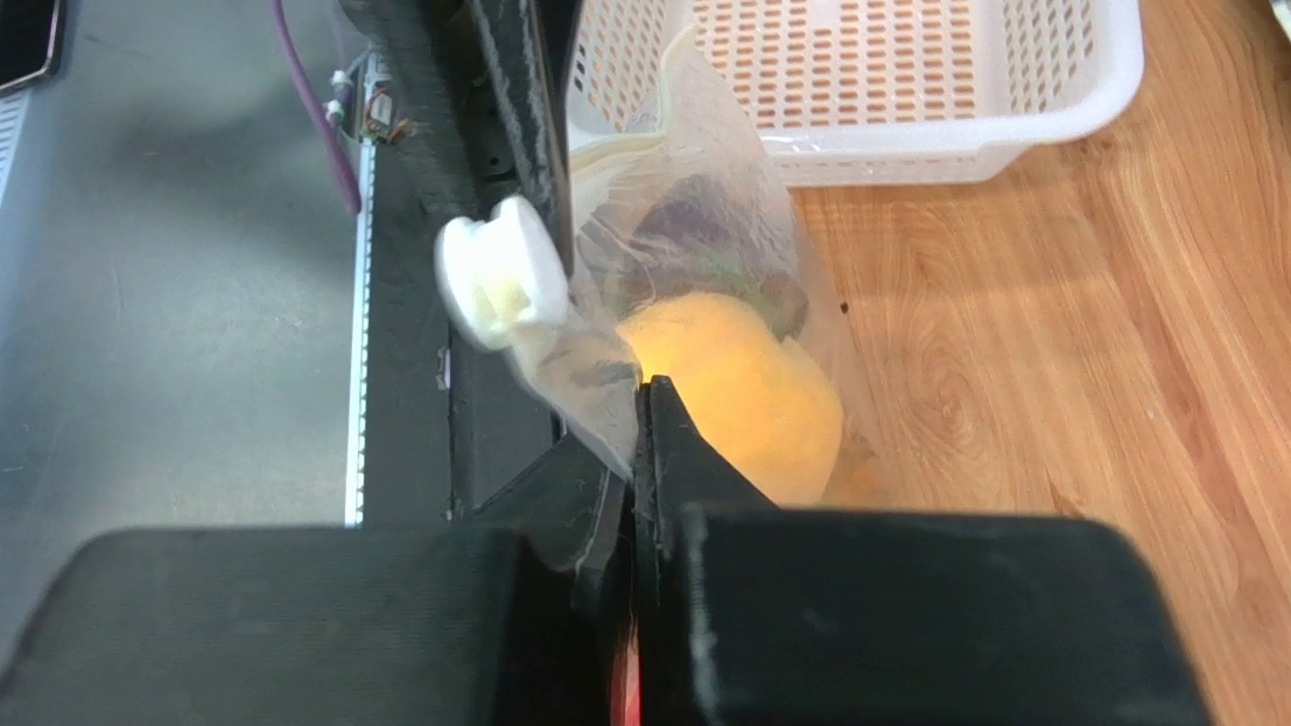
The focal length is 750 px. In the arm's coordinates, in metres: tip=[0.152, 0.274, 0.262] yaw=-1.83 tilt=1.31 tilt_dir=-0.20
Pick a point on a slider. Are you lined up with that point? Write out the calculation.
Slider: pixel (503, 277)
Going straight down, the gripper lands at: (630, 389)
Offset right in the picture: about 0.001 m
Offset up in the picture: about -0.006 m (measured in the arm's xy plane; from this camera angle, the point appears above the landing spot)
Picture right, in the arm's axes = (cos(yaw), sin(yaw)) = (cos(-1.83), sin(-1.83)) = (-0.256, -0.967)
Picture up, in the arm's axes = (-sin(yaw), cos(yaw)) = (0.967, -0.256)
Move = offset right * picture right + offset up * picture up = 0.001 * (-0.256, -0.967) + (-0.006) * (0.967, -0.256) = (-0.006, 0.001) m
New position = tip + move = (0.152, 0.274) + (-0.006, 0.001) = (0.146, 0.275) m
Distance to move = sqrt((-0.006)^2 + 0.001^2) = 0.006 m
Lined up (within 0.02 m)? 0.006 < 0.02, so yes
